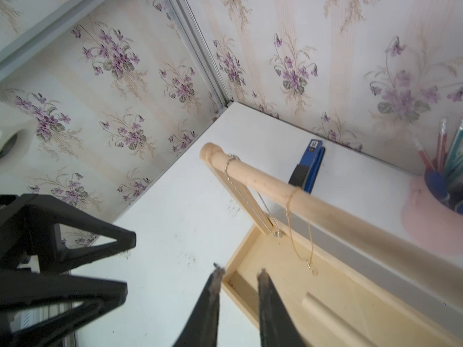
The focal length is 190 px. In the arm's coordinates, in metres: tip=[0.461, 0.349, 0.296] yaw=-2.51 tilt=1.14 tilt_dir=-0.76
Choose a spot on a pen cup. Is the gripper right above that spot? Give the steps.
Pen cup: at (442, 230)
Spot straight below the gripper: (302, 315)
Gap right in the picture ≈ 0.195 m
Gap up in the picture ≈ 0.078 m
Picture right, in the arm's axes = (cos(yaw), sin(yaw)) = (cos(-2.51), sin(-2.51)) = (-0.807, -0.590)
Picture up, in the arm's axes = (-sin(yaw), cos(yaw)) = (0.590, -0.807)
Move = gap right · picture right + gap up · picture up = 0.195 · (-0.807, -0.590) + 0.078 · (0.590, -0.807) = (-0.111, -0.178) m
New position = tip + move = (0.461, 0.349) + (-0.111, -0.178) = (0.350, 0.171) m
Length of the move = √((-0.111)² + (-0.178)²) = 0.210 m
Lined up (within 0.02 m)? 0.210 ≥ 0.02, so no
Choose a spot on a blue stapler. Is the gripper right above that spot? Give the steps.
Blue stapler: at (303, 177)
Spot straight below the gripper: (302, 315)
Gap right in the picture ≈ 0.047 m
Gap up in the picture ≈ 0.201 m
Picture right, in the arm's axes = (cos(yaw), sin(yaw)) = (cos(-2.51), sin(-2.51)) = (-0.807, -0.590)
Picture up, in the arm's axes = (-sin(yaw), cos(yaw)) = (0.590, -0.807)
Move = gap right · picture right + gap up · picture up = 0.047 · (-0.807, -0.590) + 0.201 · (0.590, -0.807) = (0.081, -0.190) m
New position = tip + move = (0.461, 0.349) + (0.081, -0.190) = (0.542, 0.159) m
Length of the move = √(0.081² + (-0.190)²) = 0.207 m
Lined up (within 0.02 m)? 0.207 ≥ 0.02, so no
